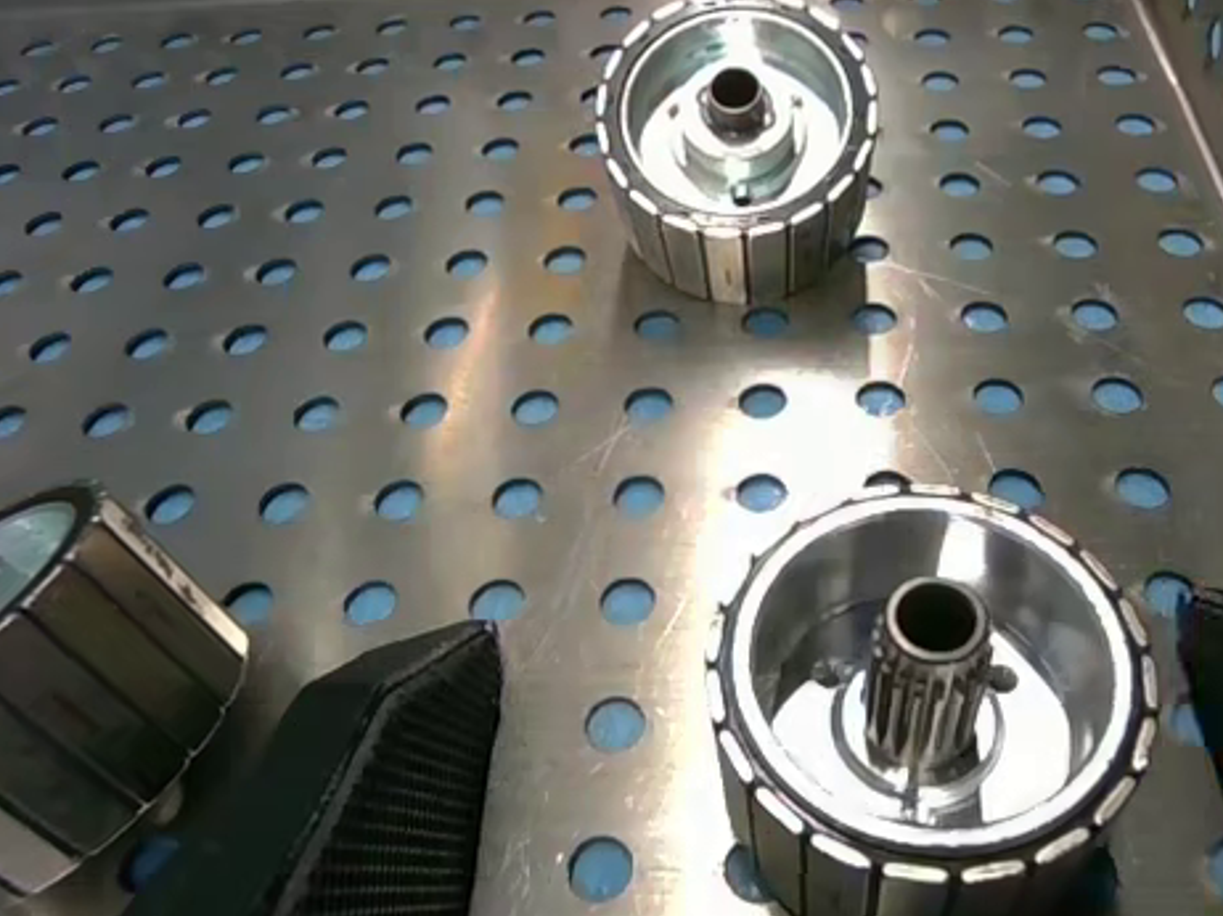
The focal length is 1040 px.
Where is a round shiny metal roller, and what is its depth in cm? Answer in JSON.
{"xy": [935, 676], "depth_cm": 8.6}
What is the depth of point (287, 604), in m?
0.124
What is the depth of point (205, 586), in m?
0.127
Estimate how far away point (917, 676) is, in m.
0.086
